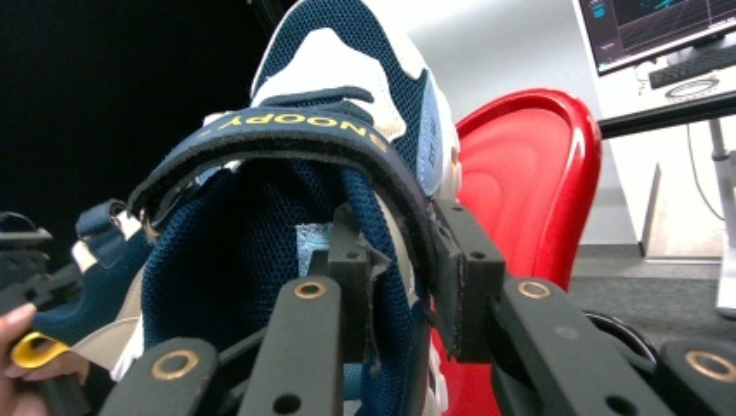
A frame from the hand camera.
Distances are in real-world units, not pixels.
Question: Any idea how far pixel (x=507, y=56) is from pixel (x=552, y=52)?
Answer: It comes to 16.1 centimetres.

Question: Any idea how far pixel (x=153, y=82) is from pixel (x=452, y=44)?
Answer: It comes to 111.7 centimetres.

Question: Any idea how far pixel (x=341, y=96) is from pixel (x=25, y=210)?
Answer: It comes to 114.2 centimetres.

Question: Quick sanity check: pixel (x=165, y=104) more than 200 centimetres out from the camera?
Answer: No.

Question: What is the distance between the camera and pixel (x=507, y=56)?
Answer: It's about 146.3 centimetres away.

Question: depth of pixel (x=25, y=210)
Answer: About 91.0 centimetres.

